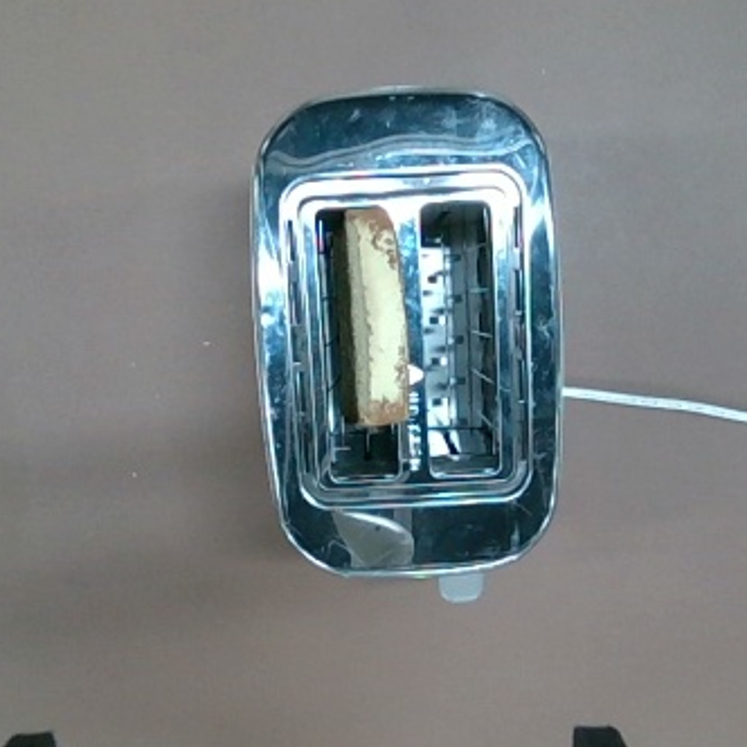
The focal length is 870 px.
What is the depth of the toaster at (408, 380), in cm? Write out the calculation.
Actual size ≈ 24.6 cm
Edge pixels: (401, 88), (413, 576)
Size in the image = √((413 - 401)² + (576 - 88)²) = 488 px
Distance = focal length · actual size / size in the image = 870 · 24.6 / 488 = 43.9 cm
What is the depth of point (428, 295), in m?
0.52
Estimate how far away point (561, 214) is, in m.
0.60
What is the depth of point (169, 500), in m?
0.64
